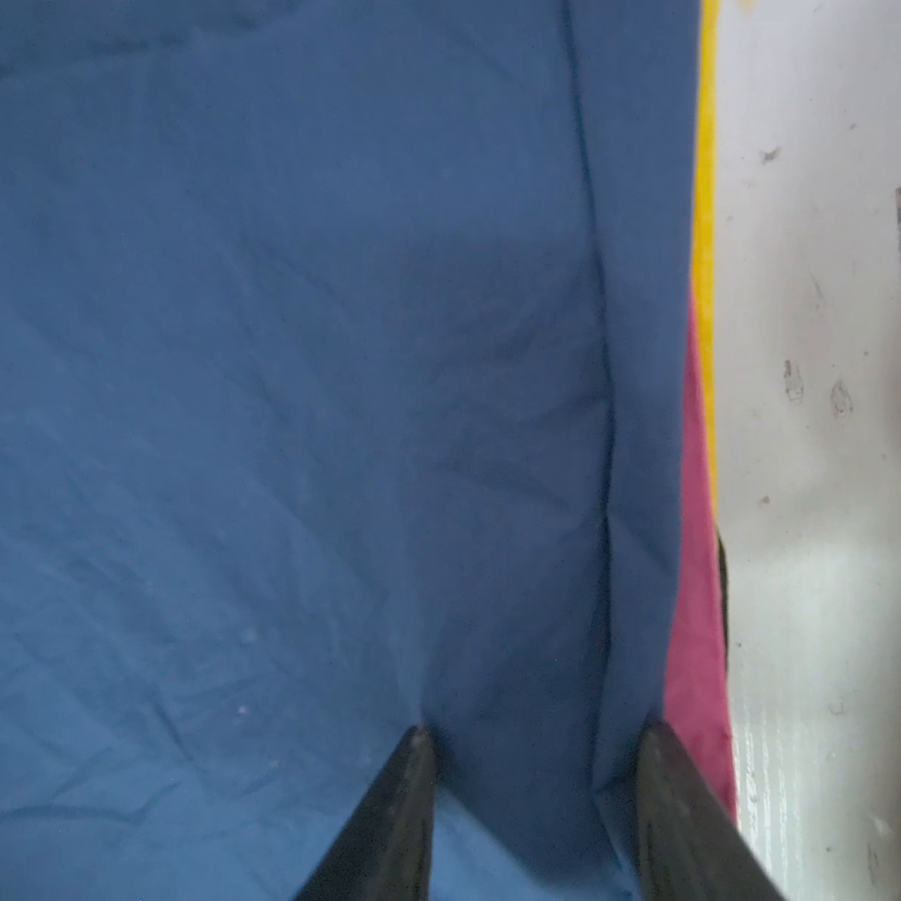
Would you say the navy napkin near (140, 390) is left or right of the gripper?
Left, as far as I can tell.

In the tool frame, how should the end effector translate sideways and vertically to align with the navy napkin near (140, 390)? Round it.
You'd move 7 cm to the left and 6 cm up.

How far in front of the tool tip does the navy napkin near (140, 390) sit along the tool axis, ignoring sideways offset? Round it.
I'd say 2 cm.

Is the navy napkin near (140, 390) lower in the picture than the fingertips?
No.

